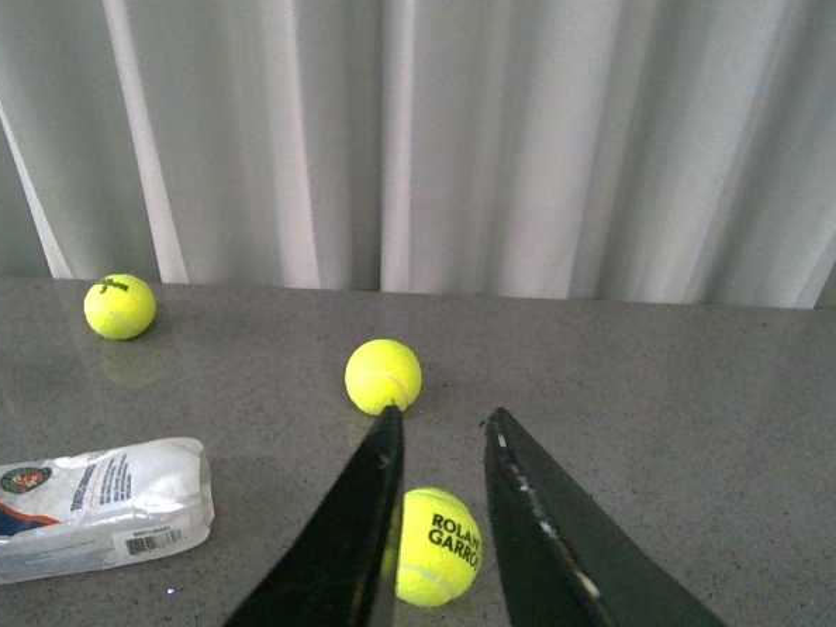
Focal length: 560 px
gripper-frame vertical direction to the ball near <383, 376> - down
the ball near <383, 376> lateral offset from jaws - 11 mm to the left
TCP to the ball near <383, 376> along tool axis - 297 mm
